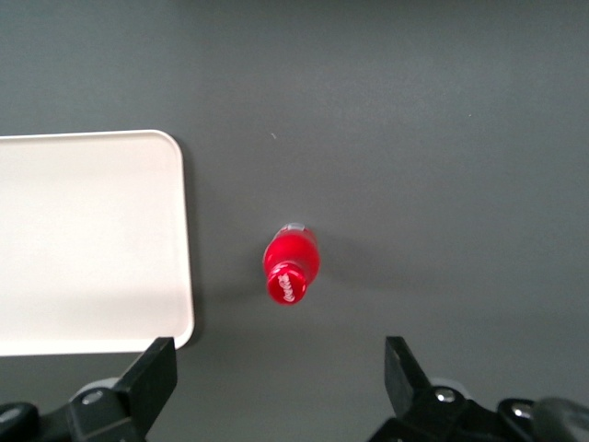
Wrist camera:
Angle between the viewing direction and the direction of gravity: 5 degrees
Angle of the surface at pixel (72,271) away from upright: 90 degrees
